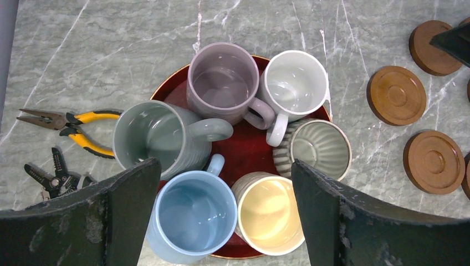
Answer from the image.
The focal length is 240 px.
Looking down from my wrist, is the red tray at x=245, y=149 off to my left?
Nope.
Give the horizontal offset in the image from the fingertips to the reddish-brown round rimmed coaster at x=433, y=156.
35.1 centimeters right.
